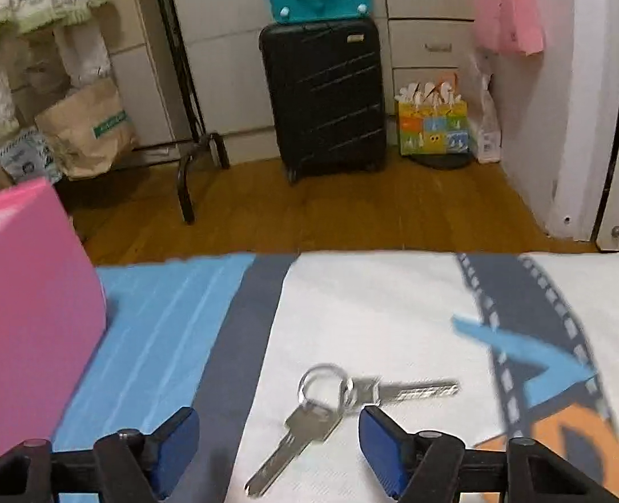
- the black suitcase near (324, 96)–the point at (199, 115) distance: 0.49 m
- farther target (the black suitcase near (324, 96), the point at (451, 490)): the black suitcase near (324, 96)
- sensor-to-point at (320, 51) distance: 1.16 m
- sensor-to-point at (379, 133) distance: 1.33 m
- closer to viewer the point at (199, 115) vs the point at (283, 343): the point at (283, 343)
- depth at the point at (381, 88): 1.24 m
- depth of the point at (410, 144): 1.44 m
